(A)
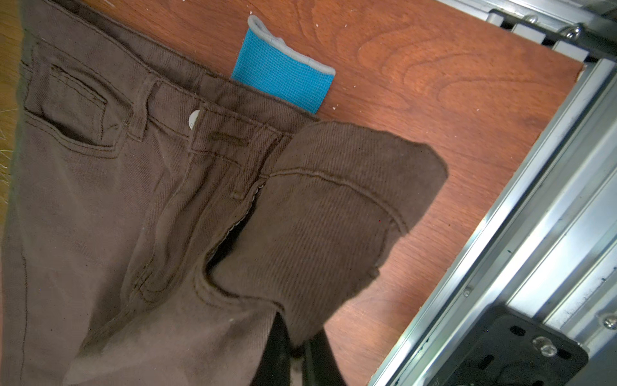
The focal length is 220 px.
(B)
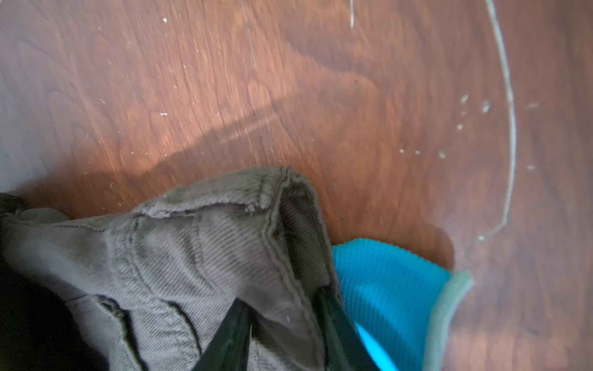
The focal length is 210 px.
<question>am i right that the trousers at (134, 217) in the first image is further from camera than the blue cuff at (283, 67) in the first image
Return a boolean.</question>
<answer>true</answer>
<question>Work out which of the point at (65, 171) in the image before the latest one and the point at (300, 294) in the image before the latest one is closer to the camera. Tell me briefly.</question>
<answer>Looks like the point at (300, 294) in the image before the latest one.</answer>
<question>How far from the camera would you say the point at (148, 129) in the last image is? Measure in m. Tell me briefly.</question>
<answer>Maybe 0.12 meters.</answer>
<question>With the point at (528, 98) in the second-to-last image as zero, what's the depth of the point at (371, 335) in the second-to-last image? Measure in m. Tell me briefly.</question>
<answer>Approximately 0.06 meters.</answer>
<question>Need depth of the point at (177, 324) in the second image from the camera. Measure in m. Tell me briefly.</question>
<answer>Its depth is about 0.10 meters.</answer>
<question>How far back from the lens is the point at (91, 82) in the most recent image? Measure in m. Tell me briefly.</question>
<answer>About 0.13 meters.</answer>
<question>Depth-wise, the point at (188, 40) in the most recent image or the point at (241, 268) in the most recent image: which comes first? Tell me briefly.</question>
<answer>That's the point at (241, 268) in the most recent image.</answer>
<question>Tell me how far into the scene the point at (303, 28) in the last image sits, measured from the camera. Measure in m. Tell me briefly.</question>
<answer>Depth: 0.08 meters.</answer>
